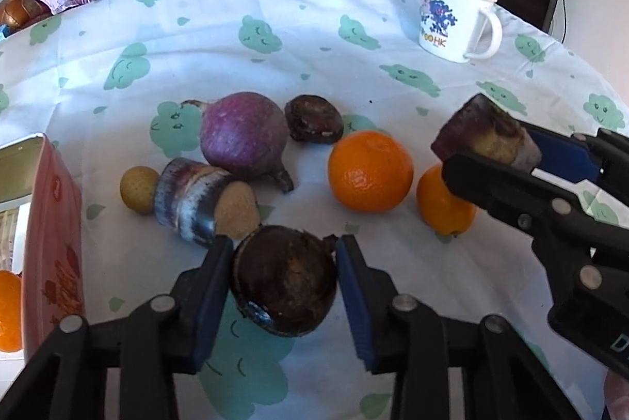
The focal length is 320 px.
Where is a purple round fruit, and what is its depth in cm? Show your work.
Position in the image: (241, 133)
Endpoints: (200, 146), (287, 140)
Size in pixels = sqrt((287 - 200)^2 + (146 - 140)^2) = 87 px
Physical size: about 4.6 cm
Depth = focal length * physical size / size in pixels = 320 * 4.6 / 87 = 16.9 cm
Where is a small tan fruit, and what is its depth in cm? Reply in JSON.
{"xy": [136, 189], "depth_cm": 15.3}
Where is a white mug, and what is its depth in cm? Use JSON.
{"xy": [455, 17], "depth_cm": 29.6}
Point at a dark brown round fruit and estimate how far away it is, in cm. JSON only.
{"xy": [285, 283], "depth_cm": 10.2}
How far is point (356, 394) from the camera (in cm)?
10.0
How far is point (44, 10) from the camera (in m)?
1.552
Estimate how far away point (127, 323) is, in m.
0.066
